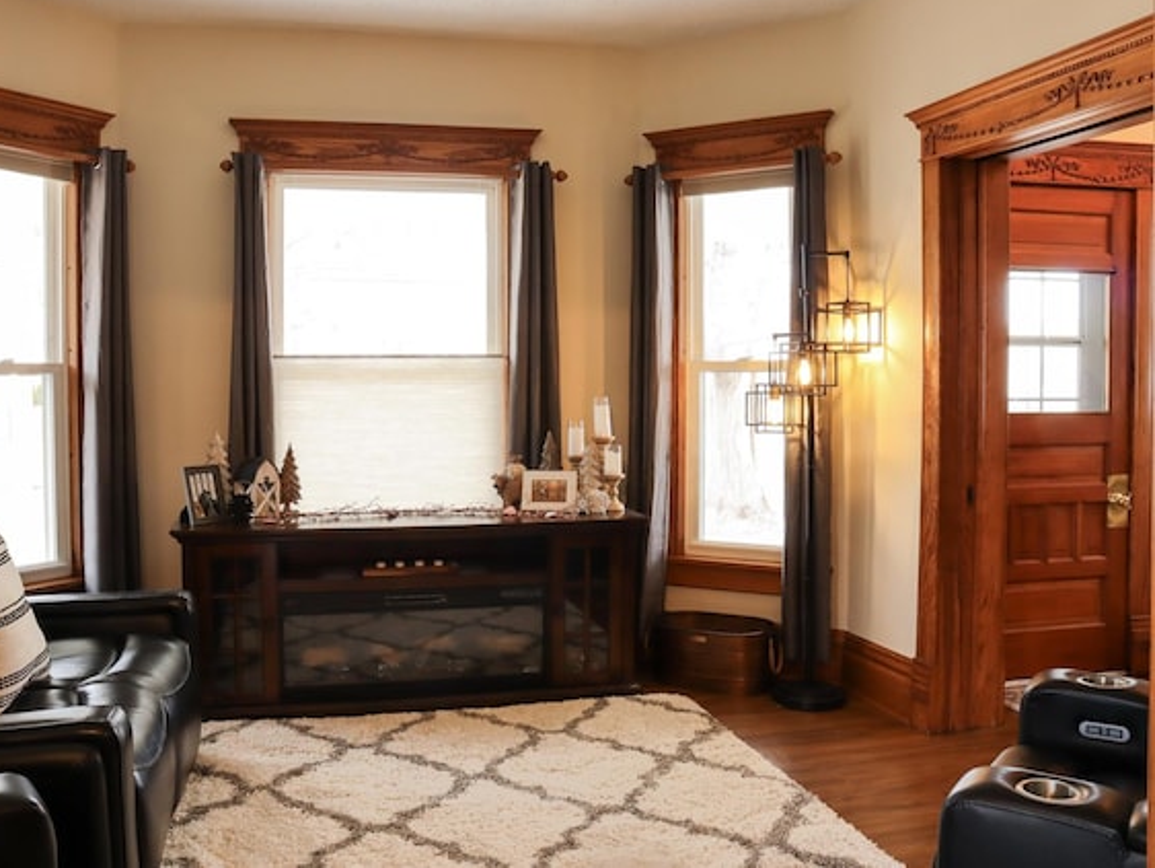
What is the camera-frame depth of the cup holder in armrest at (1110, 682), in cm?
262.9
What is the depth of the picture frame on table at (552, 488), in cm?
461.3
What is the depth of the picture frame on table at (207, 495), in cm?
434.4
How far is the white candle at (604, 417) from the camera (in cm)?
457.8
